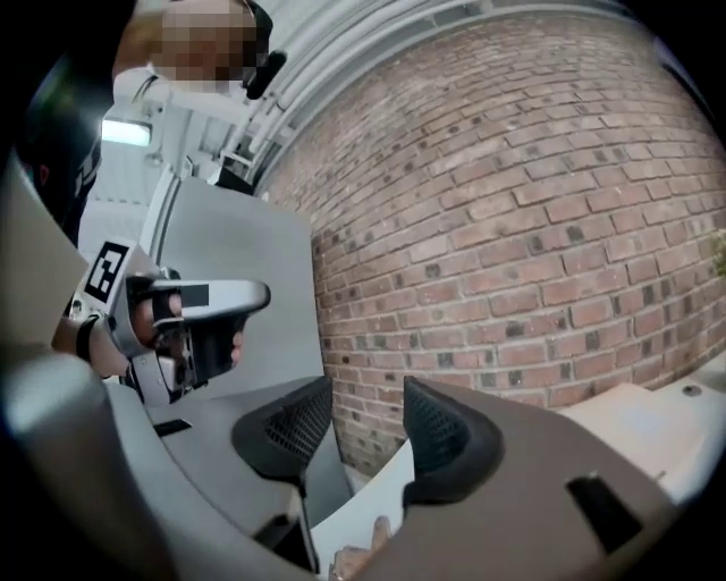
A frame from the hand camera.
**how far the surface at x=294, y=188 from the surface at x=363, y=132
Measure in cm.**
Roughly 59.3 cm.

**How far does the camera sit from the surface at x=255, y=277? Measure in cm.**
Roughly 49.3 cm.

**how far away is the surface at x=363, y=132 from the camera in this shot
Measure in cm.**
Roughly 65.3 cm.

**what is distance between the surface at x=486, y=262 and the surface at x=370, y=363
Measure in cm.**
Roughly 47.5 cm.

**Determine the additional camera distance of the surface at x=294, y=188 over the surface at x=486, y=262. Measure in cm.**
Roughly 64.0 cm.

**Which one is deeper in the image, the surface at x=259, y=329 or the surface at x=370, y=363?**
The surface at x=370, y=363.

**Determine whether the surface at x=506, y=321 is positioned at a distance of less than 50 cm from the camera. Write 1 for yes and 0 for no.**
1

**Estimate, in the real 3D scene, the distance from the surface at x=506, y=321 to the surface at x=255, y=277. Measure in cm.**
Roughly 70.7 cm.

